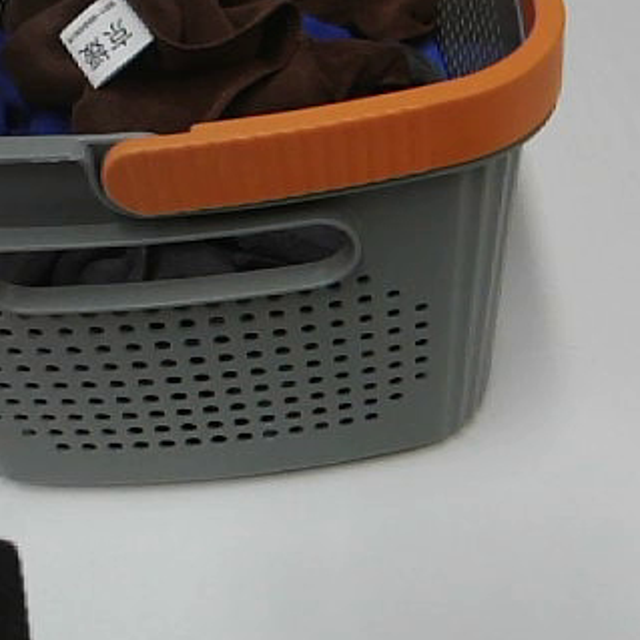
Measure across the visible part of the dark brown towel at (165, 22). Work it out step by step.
True size ≈ 22.1 cm
Edge pixels: (5, 22), (436, 22)
Size in pixels = 436 - 5 = 431 px
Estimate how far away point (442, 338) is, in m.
0.372
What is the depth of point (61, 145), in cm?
27.2
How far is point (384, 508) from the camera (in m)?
0.418
